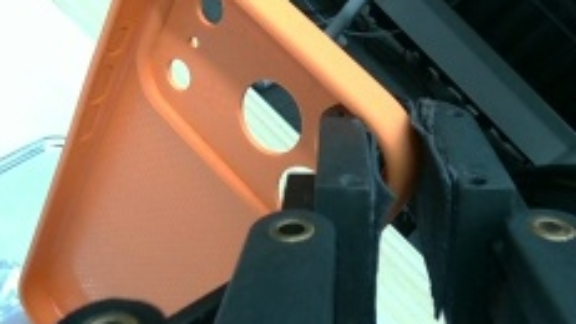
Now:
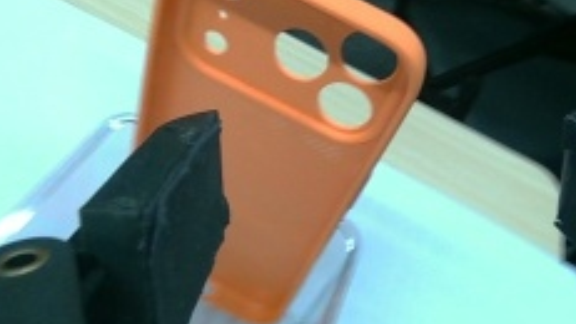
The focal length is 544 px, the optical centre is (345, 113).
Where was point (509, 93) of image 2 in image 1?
hidden
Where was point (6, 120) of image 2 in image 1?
out of view
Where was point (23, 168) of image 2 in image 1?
out of view
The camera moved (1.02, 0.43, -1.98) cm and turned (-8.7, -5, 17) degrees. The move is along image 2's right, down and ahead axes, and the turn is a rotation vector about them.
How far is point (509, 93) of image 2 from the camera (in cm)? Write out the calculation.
Match in image 1: hidden, so can't triangulate
Estimated depth ≈ 99.4 cm
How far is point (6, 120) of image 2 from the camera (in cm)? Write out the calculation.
Match in image 1: out of view, so can't triangulate
Estimated depth ≈ 25.8 cm
